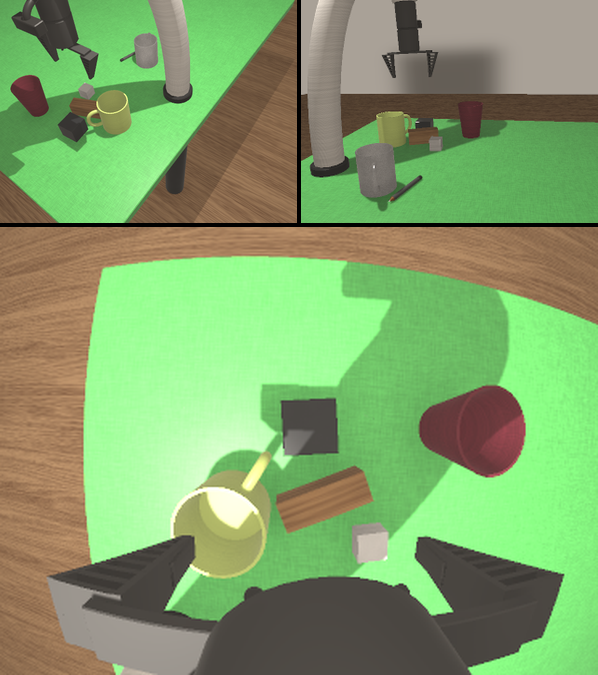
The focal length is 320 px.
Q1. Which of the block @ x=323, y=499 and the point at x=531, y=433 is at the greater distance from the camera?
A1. the point at x=531, y=433

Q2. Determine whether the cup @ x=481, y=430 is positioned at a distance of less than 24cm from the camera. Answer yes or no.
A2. no

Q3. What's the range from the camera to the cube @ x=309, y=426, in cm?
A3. 29.1cm

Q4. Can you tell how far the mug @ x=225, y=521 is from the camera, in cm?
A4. 34.3cm

